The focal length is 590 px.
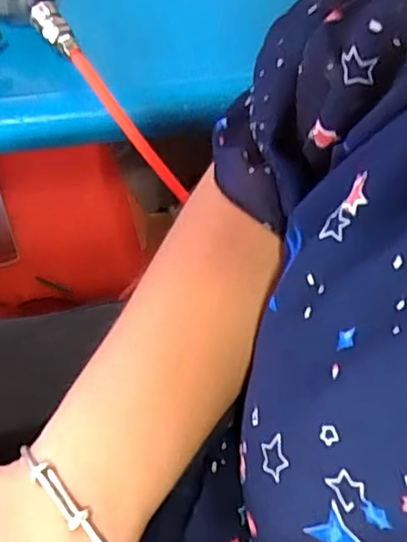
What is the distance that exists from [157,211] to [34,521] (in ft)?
2.305

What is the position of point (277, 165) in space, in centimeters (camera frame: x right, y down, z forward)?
(3.2, -4.7, 27.2)

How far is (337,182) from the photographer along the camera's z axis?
0.731 feet

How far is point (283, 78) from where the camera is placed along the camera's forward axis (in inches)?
11.04

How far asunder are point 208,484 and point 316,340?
5.23 inches

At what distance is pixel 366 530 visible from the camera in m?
0.172

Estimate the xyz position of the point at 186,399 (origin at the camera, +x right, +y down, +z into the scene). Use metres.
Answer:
(-0.007, 0.054, 0.242)

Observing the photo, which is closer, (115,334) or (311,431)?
(311,431)

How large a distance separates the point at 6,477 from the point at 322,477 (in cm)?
12.6

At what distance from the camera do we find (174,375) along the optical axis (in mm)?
246

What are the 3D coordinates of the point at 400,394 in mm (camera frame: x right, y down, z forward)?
(54, 35, 171)

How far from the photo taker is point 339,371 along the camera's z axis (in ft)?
0.619

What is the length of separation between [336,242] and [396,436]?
75mm

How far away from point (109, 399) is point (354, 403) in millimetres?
98

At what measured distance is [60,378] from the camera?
0.328m

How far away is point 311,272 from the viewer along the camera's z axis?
229 mm

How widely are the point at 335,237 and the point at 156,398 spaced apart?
9.3 centimetres

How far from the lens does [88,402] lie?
0.234 meters

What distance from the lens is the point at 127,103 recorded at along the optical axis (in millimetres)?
478
